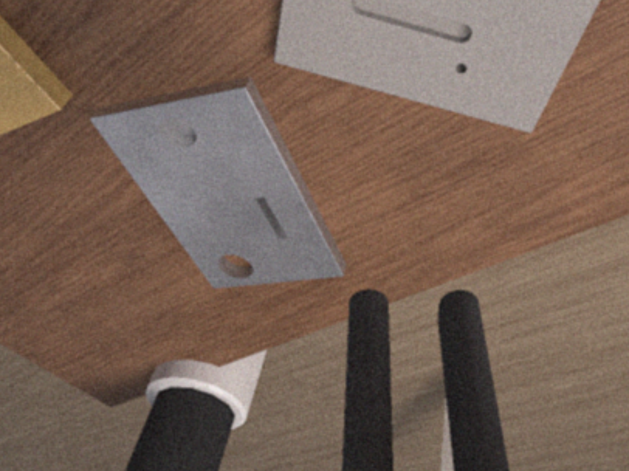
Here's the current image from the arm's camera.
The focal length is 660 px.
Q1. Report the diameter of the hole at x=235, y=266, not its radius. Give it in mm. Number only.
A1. 25

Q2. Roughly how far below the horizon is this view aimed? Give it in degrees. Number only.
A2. 41

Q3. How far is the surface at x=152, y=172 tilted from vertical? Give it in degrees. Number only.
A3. 90

